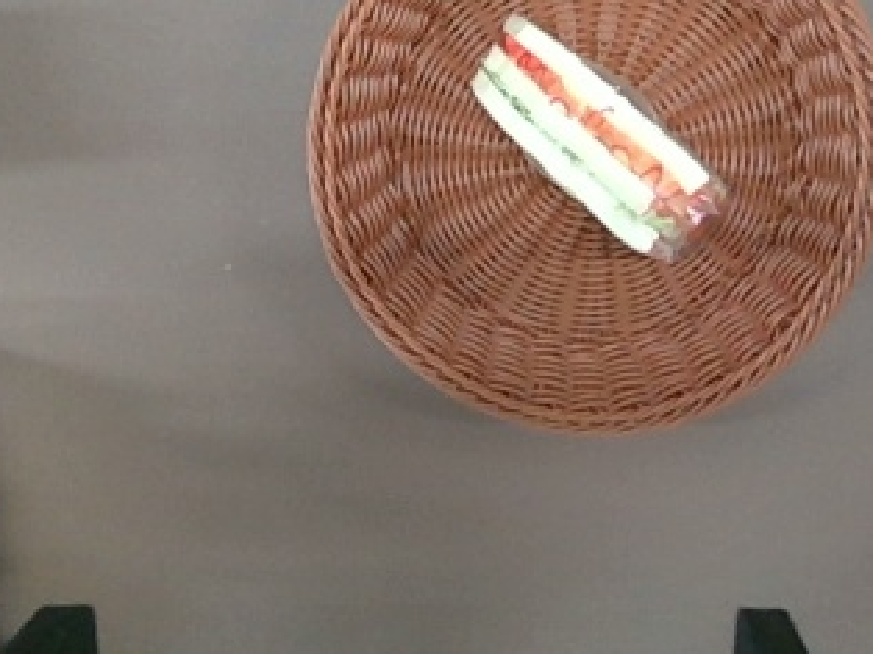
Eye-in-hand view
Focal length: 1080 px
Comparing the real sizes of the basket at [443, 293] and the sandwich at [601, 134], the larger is the basket.
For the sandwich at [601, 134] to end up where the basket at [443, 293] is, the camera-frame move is 79 millimetres to the left, 75 millimetres down and 106 millimetres forward.
